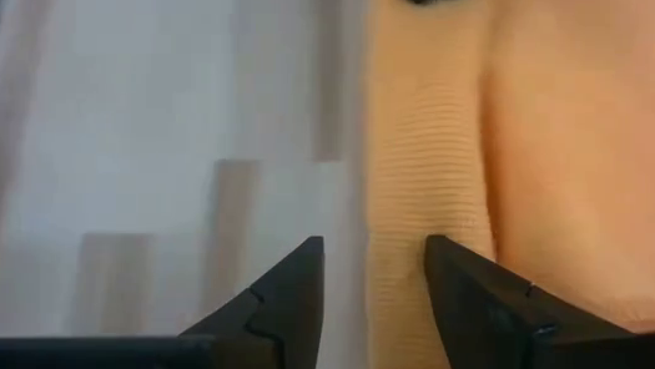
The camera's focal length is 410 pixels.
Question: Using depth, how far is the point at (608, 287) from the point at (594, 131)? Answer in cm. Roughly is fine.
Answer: My estimate is 5 cm.

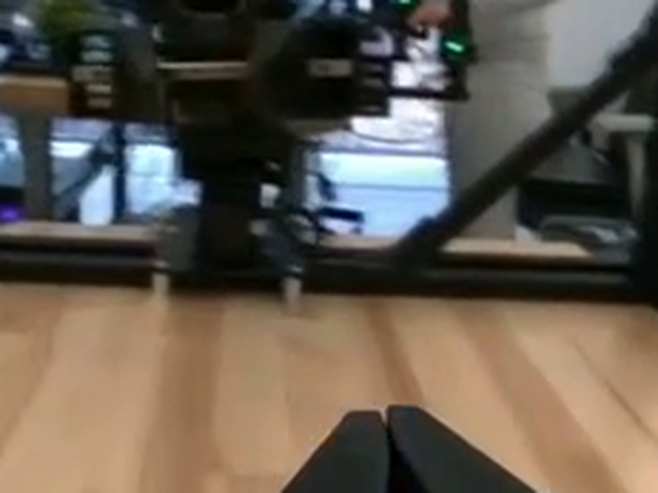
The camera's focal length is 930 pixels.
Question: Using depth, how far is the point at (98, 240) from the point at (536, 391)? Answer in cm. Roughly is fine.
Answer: My estimate is 41 cm.

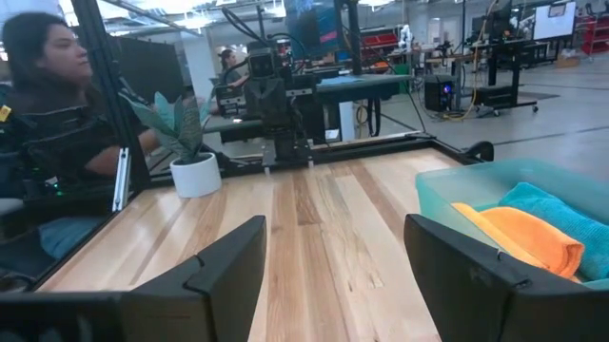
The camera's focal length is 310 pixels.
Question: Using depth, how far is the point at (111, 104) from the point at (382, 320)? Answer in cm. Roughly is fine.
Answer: My estimate is 69 cm.

